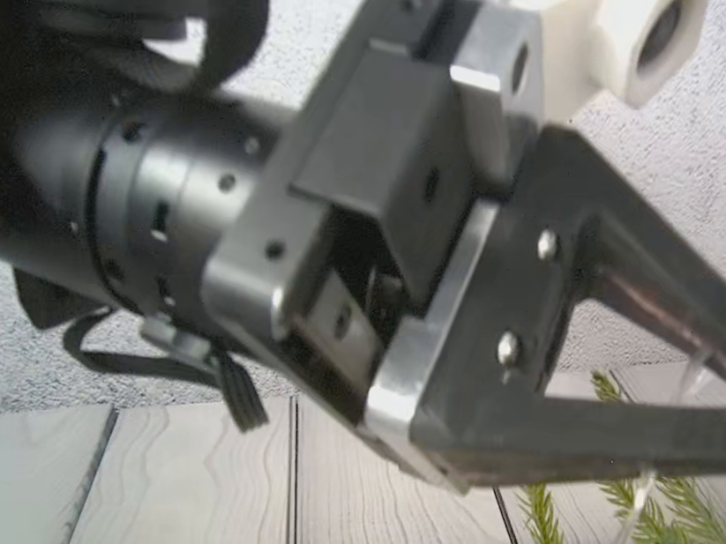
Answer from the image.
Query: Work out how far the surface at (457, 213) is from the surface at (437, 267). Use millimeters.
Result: 10 mm
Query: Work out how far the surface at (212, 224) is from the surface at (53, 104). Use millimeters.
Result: 42 mm
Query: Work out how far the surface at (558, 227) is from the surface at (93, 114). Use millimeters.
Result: 94 mm
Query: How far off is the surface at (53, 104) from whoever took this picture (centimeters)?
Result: 13.7 cm
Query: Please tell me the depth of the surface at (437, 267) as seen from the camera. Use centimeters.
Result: 10.9 cm
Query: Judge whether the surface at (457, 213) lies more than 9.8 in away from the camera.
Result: No
